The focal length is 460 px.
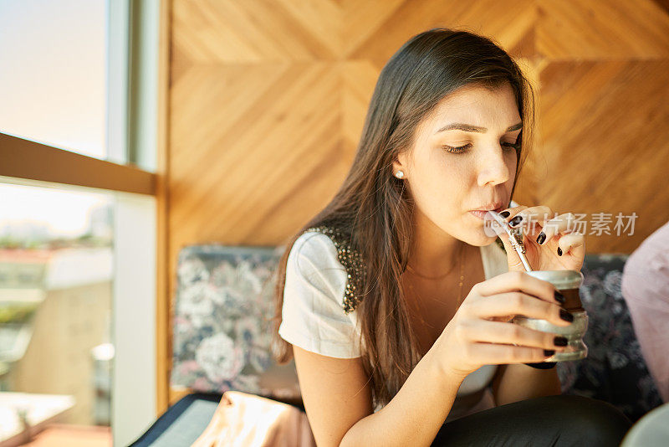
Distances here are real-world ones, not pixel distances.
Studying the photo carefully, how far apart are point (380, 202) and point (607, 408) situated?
1.88ft

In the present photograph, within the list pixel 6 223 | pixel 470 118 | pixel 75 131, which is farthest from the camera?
pixel 75 131

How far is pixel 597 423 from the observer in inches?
30.4

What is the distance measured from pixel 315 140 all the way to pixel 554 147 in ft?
2.82

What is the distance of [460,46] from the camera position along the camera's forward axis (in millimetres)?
913

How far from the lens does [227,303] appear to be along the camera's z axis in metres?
1.54

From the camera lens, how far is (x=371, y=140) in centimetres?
100

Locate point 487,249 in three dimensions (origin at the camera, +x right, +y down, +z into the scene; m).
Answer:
(0.39, 0.06, 1.16)

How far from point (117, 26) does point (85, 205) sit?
27.1 inches

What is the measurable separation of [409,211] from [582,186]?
0.92 meters

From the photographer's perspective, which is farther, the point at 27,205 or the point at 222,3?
the point at 222,3

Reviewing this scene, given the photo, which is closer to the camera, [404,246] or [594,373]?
[404,246]

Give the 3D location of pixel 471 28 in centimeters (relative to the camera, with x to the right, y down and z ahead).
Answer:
(48, -69, 160)

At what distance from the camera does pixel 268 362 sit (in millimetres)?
1515

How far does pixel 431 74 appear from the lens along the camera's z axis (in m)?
0.90

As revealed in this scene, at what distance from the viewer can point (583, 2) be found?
160cm

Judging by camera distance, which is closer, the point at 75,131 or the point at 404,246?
the point at 404,246

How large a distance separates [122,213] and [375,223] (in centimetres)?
115

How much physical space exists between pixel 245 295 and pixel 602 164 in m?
1.33

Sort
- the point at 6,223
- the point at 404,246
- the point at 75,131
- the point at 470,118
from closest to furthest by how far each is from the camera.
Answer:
the point at 470,118 < the point at 404,246 < the point at 6,223 < the point at 75,131

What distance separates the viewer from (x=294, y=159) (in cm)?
171

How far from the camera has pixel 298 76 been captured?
5.57 ft

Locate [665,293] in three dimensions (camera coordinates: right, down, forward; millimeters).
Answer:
(846, 179, 1164)
